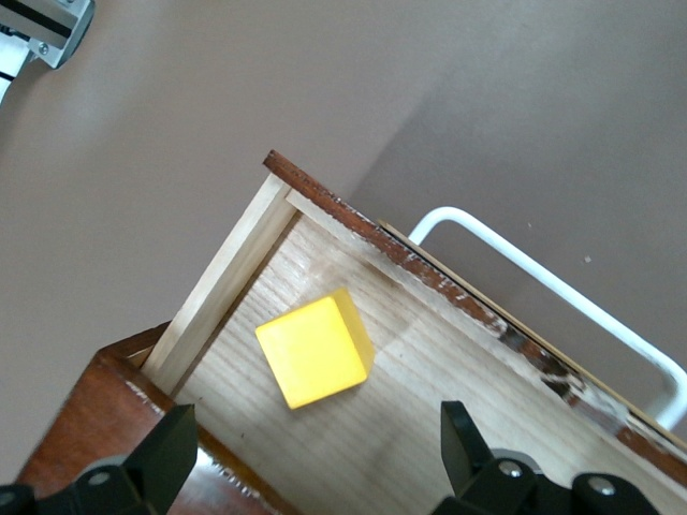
Query: From the camera's viewpoint, is the spot at (230,325) closer in than the spot at (85,396)? True or false?
Result: False.
Query: Which is nearest the camera out of the spot at (23,480) and the spot at (281,53)?
Result: spot at (23,480)
Query: please estimate depth for the spot at (96,157)
Answer in inches.
Result: 17
Query: How much more distant from the viewpoint is the spot at (117,20) than the spot at (286,197), in inches?
Result: 7
Query: So how far is the spot at (117,20) from the spot at (230,325), in inches?
Result: 13
Query: Now find how far the spot at (85,396) is from the spot at (286,197). Answer in inches.
Result: 6
